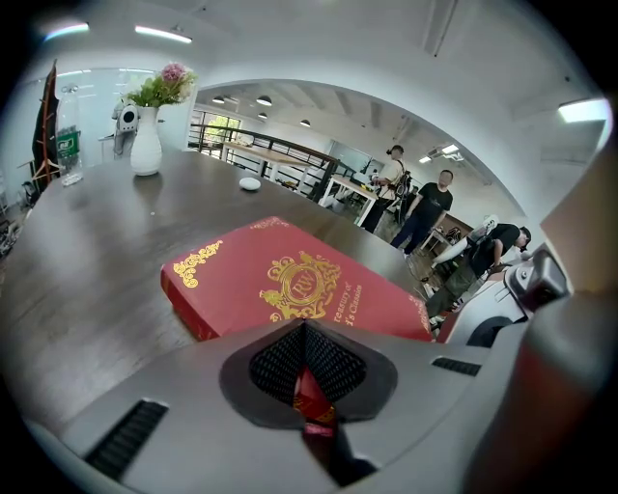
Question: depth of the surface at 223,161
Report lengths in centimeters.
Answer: Approximately 60.6 cm

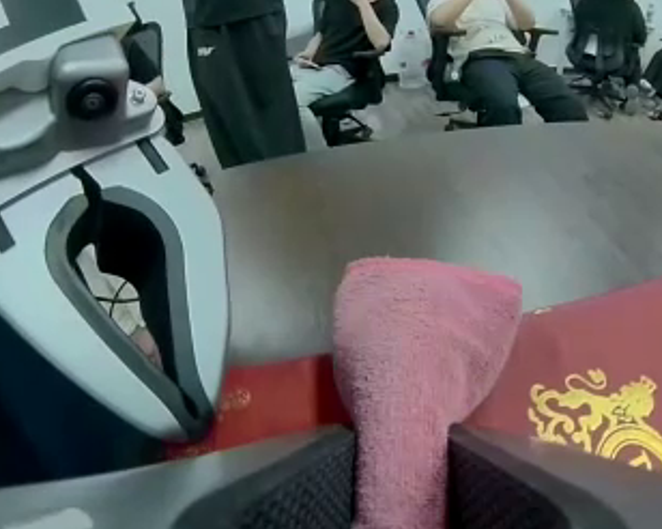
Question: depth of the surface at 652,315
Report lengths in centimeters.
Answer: Approximately 10.3 cm

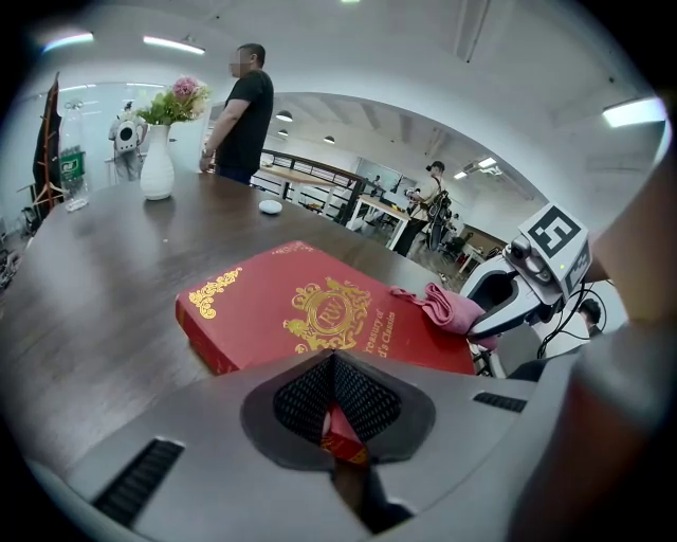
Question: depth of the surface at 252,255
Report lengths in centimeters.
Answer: Approximately 23.8 cm

